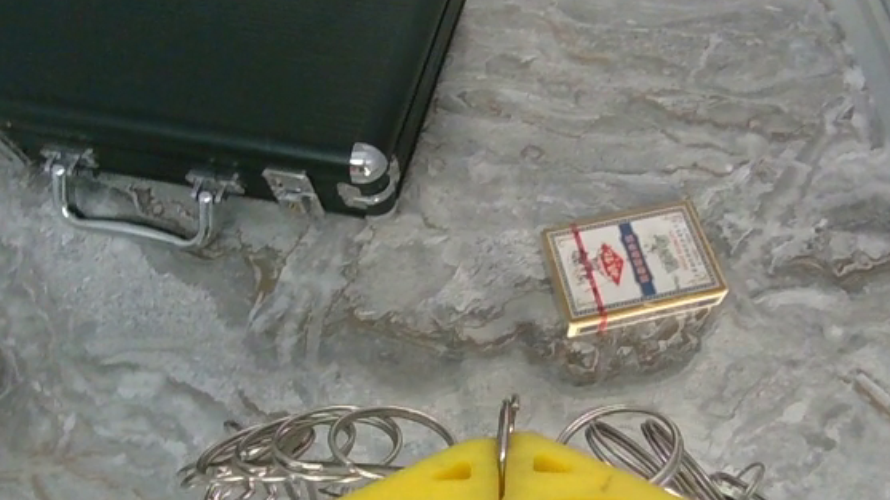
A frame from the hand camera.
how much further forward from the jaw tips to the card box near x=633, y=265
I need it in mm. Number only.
229
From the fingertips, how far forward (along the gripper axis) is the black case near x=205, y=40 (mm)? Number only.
309
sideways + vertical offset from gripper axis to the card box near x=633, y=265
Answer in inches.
right 3.0, down 3.5
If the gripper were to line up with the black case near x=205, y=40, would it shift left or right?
left
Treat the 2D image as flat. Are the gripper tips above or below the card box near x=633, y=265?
below
